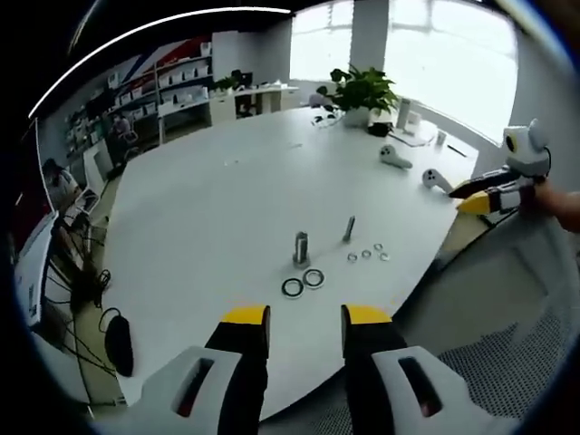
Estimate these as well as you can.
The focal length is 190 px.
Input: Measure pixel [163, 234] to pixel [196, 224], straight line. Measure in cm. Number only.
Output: 9.0
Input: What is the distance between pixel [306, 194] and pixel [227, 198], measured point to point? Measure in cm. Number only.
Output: 20.0
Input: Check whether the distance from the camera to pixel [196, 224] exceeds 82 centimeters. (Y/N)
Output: N
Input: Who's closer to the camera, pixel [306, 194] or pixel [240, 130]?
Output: pixel [306, 194]
